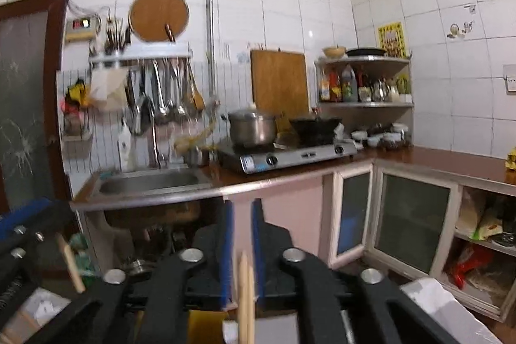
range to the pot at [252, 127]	1.21 m
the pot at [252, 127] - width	0.24 m
